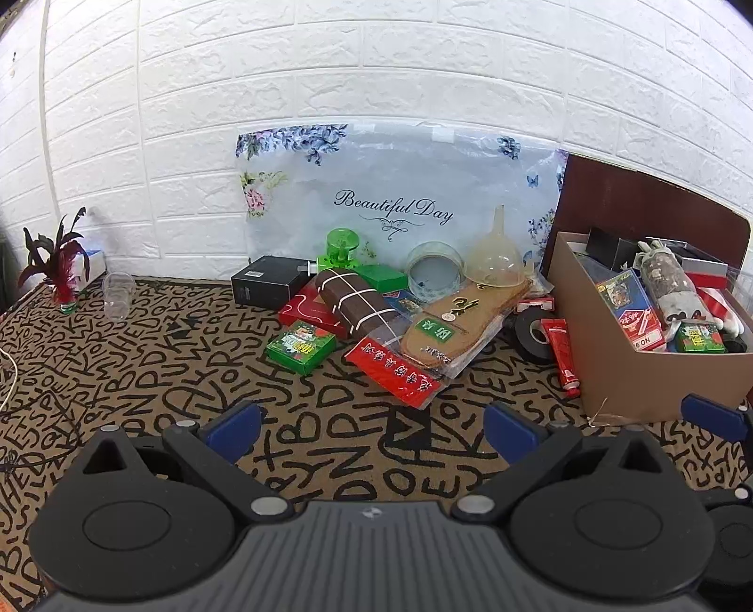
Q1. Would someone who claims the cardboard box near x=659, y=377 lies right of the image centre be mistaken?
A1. No

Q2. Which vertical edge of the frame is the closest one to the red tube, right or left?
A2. Right

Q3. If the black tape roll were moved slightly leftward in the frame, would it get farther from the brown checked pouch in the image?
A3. No

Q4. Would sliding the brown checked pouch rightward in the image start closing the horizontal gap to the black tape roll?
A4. Yes

